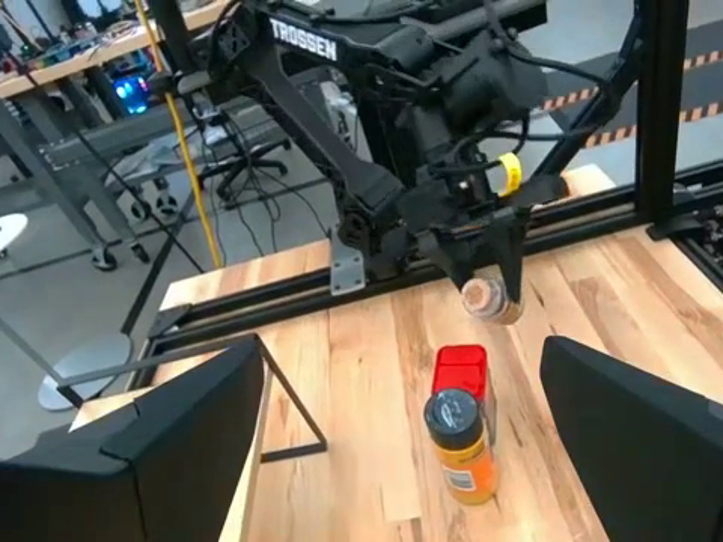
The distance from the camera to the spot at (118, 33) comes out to 2.04 metres.
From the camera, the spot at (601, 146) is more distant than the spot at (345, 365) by 1.43 metres.
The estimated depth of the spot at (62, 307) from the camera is 2.47 metres.
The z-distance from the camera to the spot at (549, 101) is 2.64 metres.
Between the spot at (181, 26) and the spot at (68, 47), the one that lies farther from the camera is the spot at (68, 47).
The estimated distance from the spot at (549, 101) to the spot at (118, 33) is 2.12 metres.
